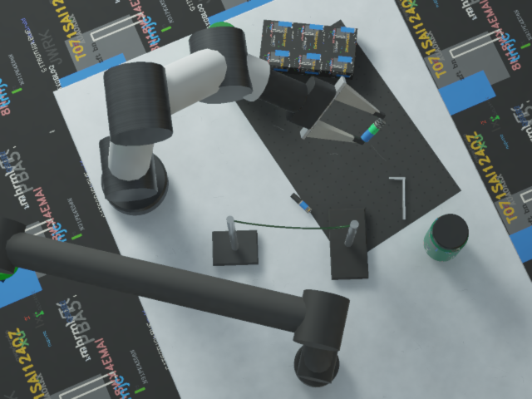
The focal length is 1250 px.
> How far does the box seen at column 309, row 49 sit from the spot at pixel column 160, row 333 (feet)?
1.9
> Tell which is farther away: the spot at pixel column 435, row 16 or the battery seen at column 373, row 129.
spot at pixel column 435, row 16
> i need the depth for the box seen at column 309, row 49
[feet]
7.4
> Could you estimate how far the hex key seen at column 403, row 194 is from the camera (feet)?
7.3
> Looking at this photo, what's the depth of the spot at pixel column 321, row 111 (feet)?
6.6
> Give me the range from the camera to the jar seen at column 445, row 237. [feet]
6.8
> Quick sanity check: the spot at pixel column 331, row 217 more than 4ft out from the camera? True or false?
True
> How far into the scene is the spot at pixel column 219, row 210, counting from the camera (feet)?
7.3
